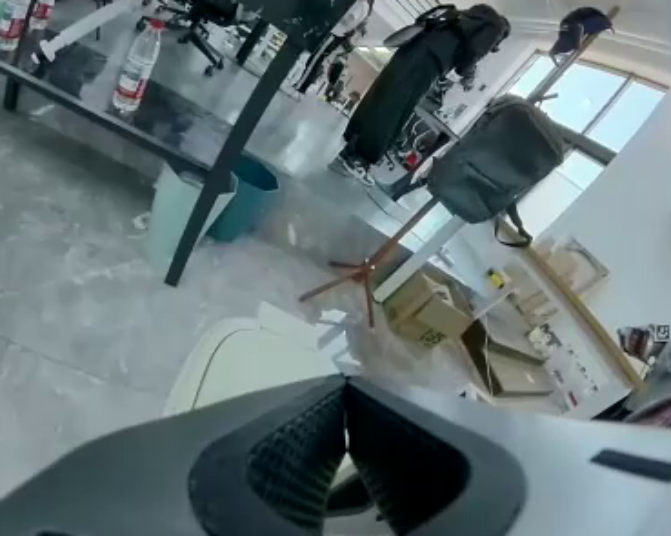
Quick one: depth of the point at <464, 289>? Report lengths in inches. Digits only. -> 74.5
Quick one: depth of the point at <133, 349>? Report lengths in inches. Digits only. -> 22.8
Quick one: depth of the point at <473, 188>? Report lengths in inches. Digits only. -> 33.0
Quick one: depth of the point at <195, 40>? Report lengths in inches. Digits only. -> 51.5
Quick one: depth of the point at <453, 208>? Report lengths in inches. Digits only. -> 35.8
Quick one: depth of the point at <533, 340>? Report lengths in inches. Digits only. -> 111.3
